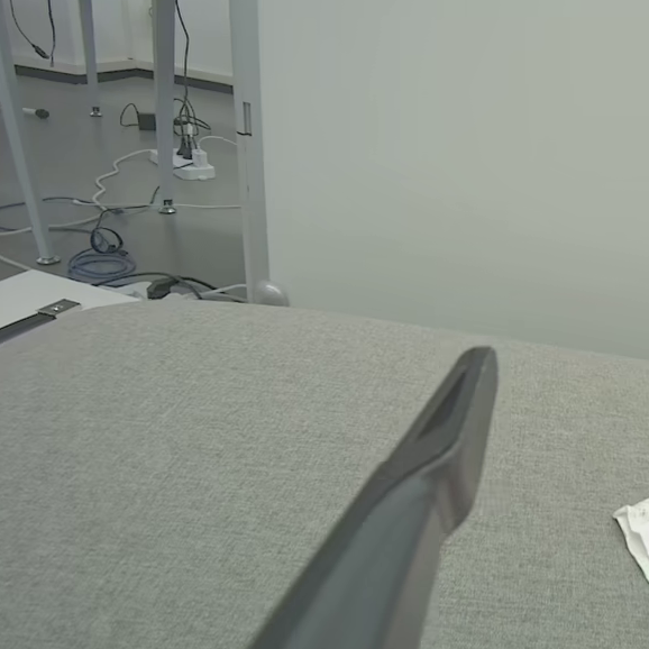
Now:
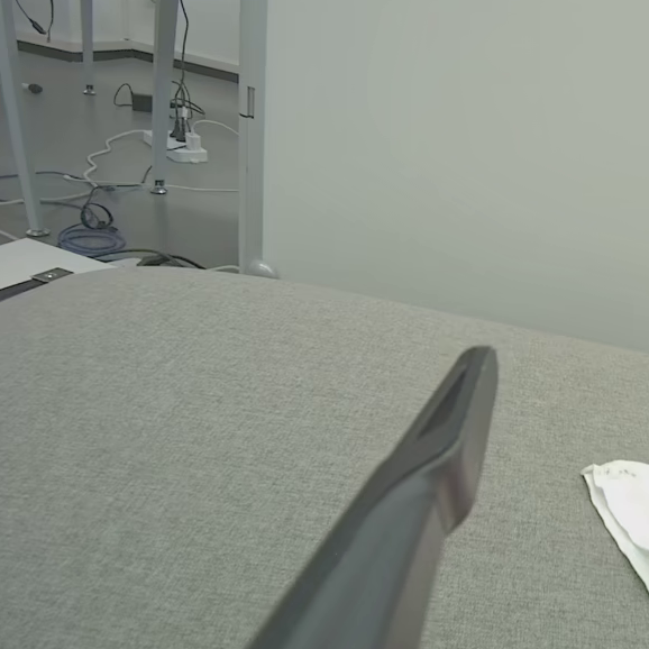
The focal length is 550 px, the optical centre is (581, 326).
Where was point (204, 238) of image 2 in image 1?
[215, 257]
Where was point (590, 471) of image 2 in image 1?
[623, 513]
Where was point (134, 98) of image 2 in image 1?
[139, 117]
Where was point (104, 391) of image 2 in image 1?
[96, 450]
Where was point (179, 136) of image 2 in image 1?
[185, 153]
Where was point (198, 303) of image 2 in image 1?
[197, 341]
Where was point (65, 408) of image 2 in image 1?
[54, 473]
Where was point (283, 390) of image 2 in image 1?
[288, 437]
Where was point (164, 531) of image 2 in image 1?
[160, 618]
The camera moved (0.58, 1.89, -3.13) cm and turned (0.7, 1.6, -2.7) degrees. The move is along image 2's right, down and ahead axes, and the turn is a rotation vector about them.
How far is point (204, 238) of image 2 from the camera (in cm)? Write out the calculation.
Same point in image 1: (215, 257)
Lens distortion: small
With the camera's turn undone = (215, 257) rotated by (-0.7, -1.6, 2.7) degrees = (197, 245)
Shift in x = 197 - 204 = -7 px, too small to triangulate
Depth by eye: about 122.7 cm
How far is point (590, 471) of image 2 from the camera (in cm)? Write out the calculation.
Same point in image 1: (623, 513)
Lens distortion: small
With the camera's turn undone = (623, 513) rotated by (-0.7, -1.6, 2.7) degrees = (599, 522)
Shift in y = 522 - 471 = 51 px
Pixels from centre = 522 - 326 = 196 px
Depth = (focal length * move down - pixels from centre * move ahead) / shift = (550 * 1.89 - 196 * (-3.13)) / 51 = (1039.5 - (-613.48)) / 51 = 1652.98 / 51 = 32.4 cm
